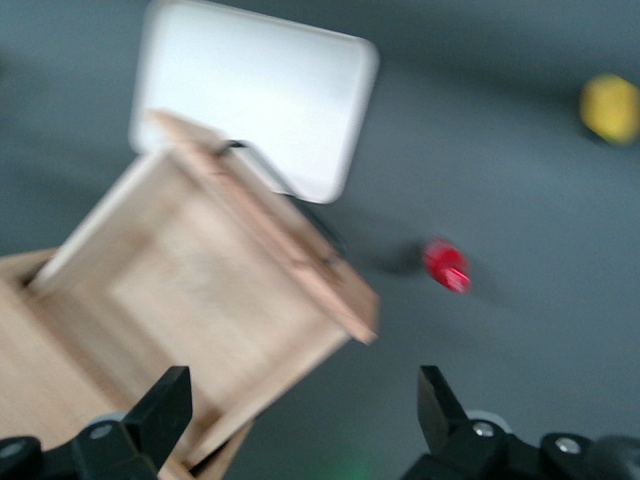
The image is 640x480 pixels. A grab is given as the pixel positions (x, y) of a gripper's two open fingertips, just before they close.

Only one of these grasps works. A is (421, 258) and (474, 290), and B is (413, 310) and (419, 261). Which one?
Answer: A

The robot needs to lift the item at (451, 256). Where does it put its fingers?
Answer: [[423, 271], [476, 274]]

